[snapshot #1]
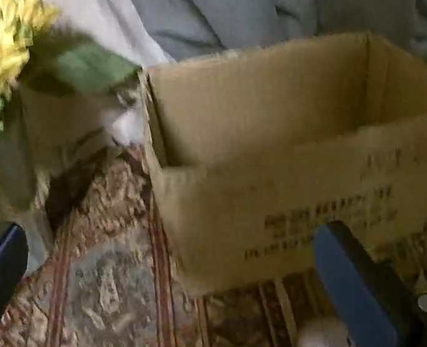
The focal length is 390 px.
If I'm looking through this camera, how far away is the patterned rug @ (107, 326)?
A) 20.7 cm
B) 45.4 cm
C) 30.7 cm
C)
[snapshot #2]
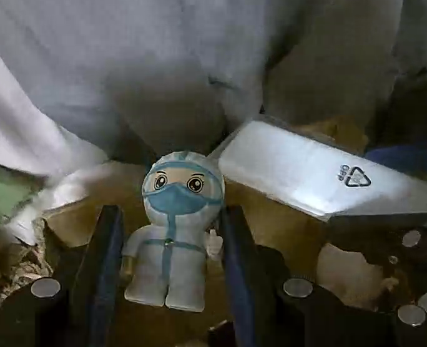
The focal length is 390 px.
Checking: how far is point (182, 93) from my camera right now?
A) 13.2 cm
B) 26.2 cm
B)
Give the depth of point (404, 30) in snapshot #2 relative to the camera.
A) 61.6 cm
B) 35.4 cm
B)
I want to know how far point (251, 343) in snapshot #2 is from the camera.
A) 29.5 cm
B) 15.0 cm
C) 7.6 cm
C)
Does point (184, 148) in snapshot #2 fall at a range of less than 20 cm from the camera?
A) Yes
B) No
B)
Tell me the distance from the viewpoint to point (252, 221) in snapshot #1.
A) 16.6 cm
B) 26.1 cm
B)
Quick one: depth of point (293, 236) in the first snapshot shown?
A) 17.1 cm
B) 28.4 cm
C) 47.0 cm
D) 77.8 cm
B)
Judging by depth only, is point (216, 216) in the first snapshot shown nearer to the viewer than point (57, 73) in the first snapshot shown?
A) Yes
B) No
A)
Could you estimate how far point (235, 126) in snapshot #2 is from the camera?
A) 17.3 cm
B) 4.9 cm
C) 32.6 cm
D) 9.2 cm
C)
